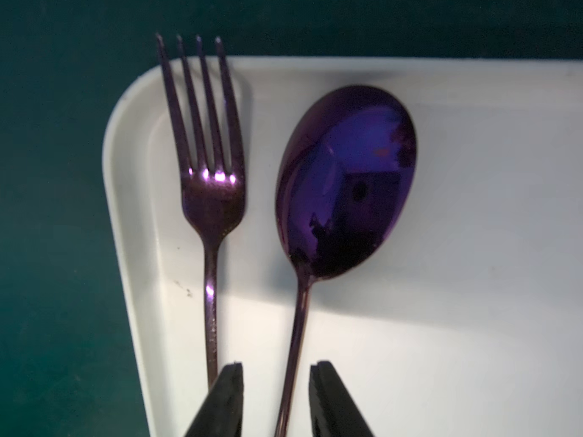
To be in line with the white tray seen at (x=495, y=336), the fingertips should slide 8.2cm right.
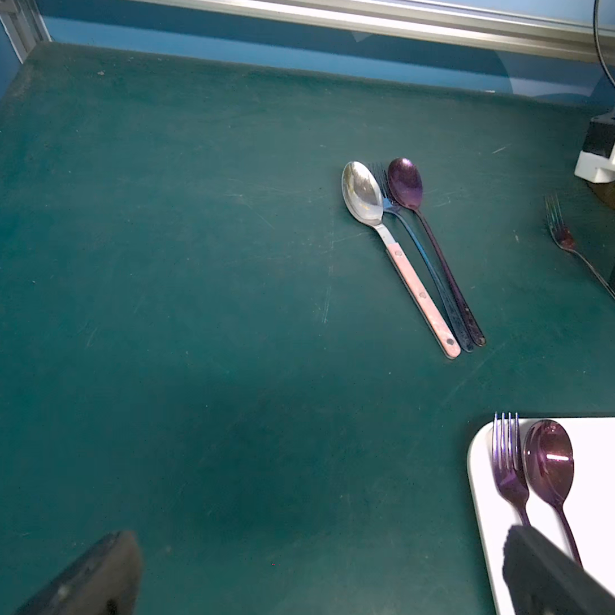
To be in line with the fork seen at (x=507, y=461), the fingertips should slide 13.2cm right.
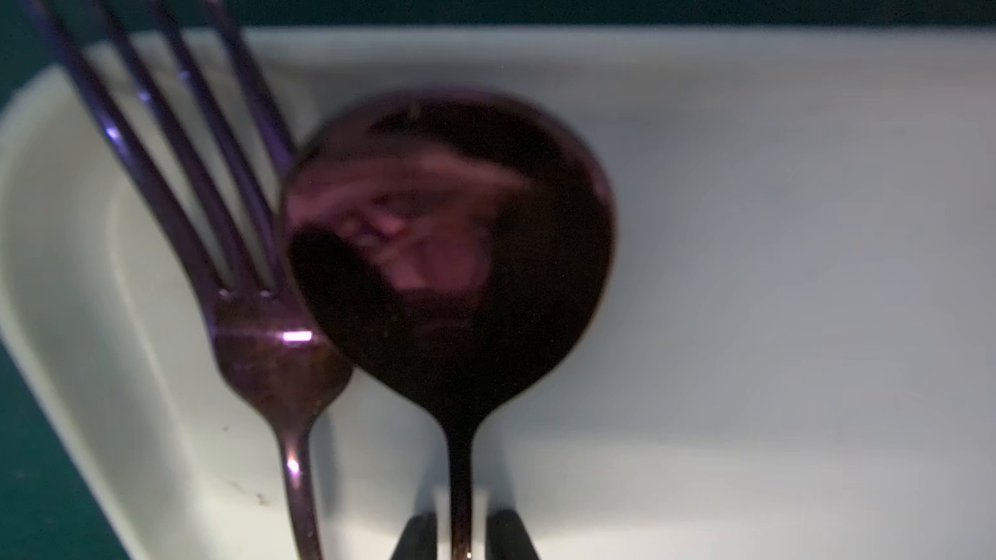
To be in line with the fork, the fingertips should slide 3.1cm left.
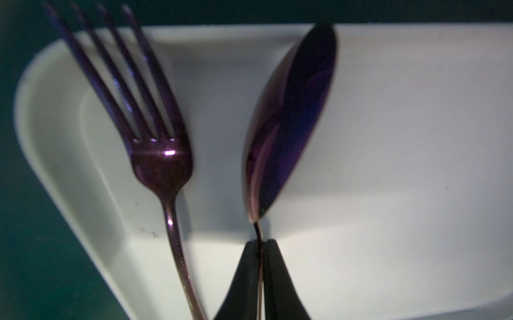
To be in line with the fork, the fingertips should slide 4.1cm left.
